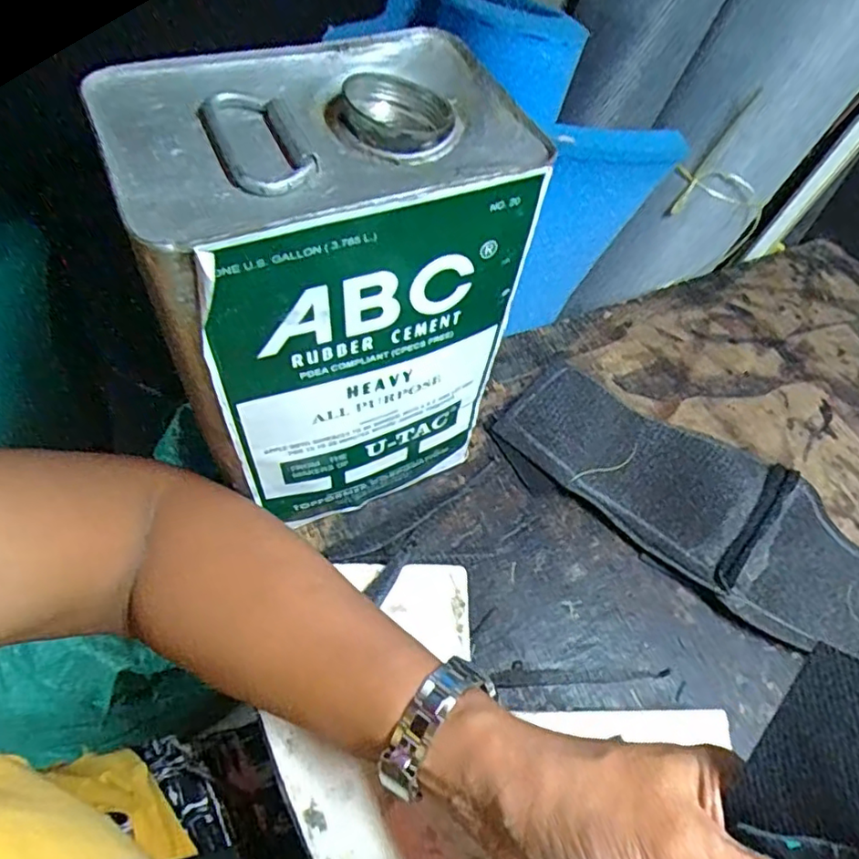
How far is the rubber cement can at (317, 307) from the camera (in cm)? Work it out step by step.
Endpoints: (317, 43), (317, 519)
Actual size ≈ 24.4 cm
Size in pixels = 519 − 43 = 476 px
Focal length ≈ 590 px
Depth = focal length × actual size / size in pixels = 590 × 24.4 / 476 = 30.2 cm
